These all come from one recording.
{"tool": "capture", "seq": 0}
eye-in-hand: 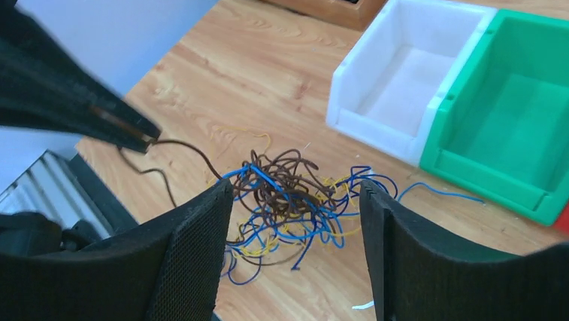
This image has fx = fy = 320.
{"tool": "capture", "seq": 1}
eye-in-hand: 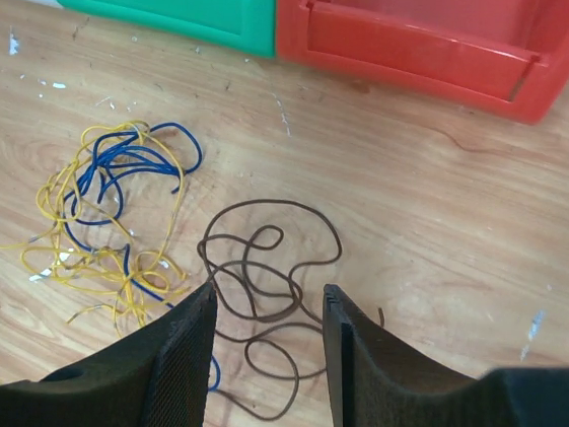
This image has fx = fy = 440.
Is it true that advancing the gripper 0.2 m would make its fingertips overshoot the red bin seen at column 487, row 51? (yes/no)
Yes.
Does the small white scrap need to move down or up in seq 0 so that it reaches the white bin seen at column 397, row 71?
up
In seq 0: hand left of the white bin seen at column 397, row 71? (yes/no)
Yes.
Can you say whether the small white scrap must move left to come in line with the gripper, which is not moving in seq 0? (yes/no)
Yes.
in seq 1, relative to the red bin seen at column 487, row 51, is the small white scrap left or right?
left
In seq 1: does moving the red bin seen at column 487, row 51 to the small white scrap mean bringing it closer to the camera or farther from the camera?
farther
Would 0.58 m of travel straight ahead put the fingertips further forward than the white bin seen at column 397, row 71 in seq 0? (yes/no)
Yes.
